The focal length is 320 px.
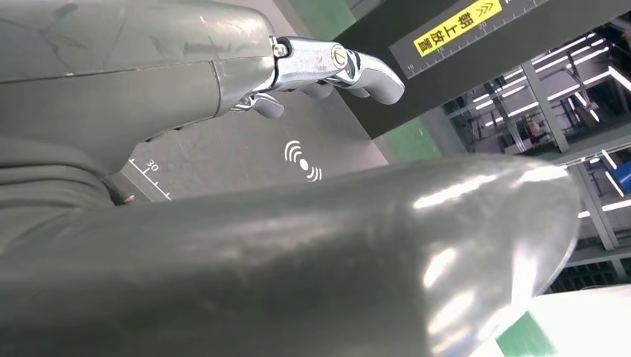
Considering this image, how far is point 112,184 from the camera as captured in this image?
0.669 ft
